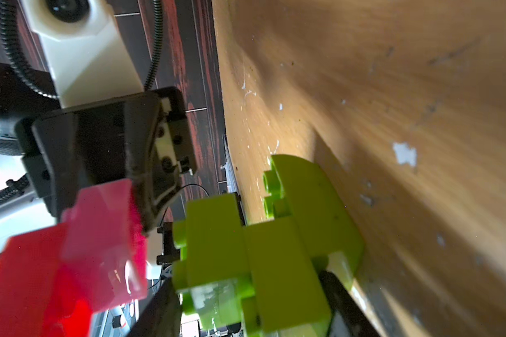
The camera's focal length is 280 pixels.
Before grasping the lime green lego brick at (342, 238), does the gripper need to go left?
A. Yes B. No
B. No
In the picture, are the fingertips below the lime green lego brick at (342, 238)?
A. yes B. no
A. yes
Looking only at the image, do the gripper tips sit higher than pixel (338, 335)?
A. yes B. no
A. yes
